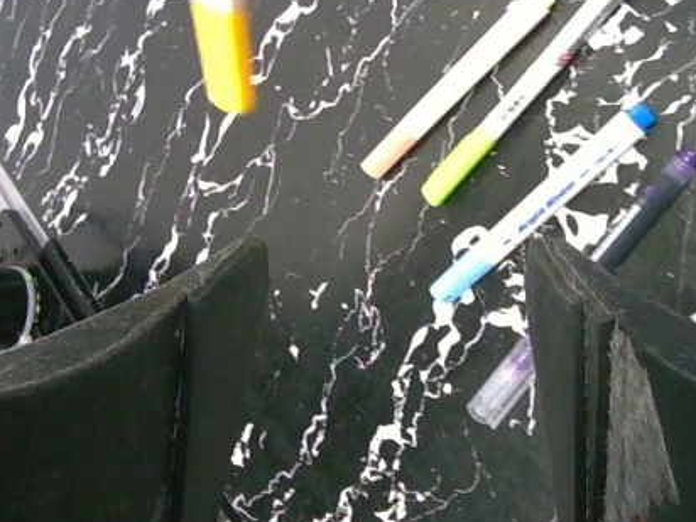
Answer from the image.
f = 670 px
The gap from the gripper tips to the green cap near (470, 151) is around 15.5 centimeters.
The fingertips would come level with the yellow cap near (222, 31) after a forward move of 5.1 centimeters.
The sideways correction needed to align the end effector with the blue cap near (642, 117) is 9.2 centimeters to the right.
The yellow cap near (222, 31) is positioned to the gripper's left.
The white marker near (522, 16) sits 17.6 centimeters from the gripper's fingertips.
The gripper's remaining advance to be level with the blue cap near (642, 117) is 9.8 centimeters.
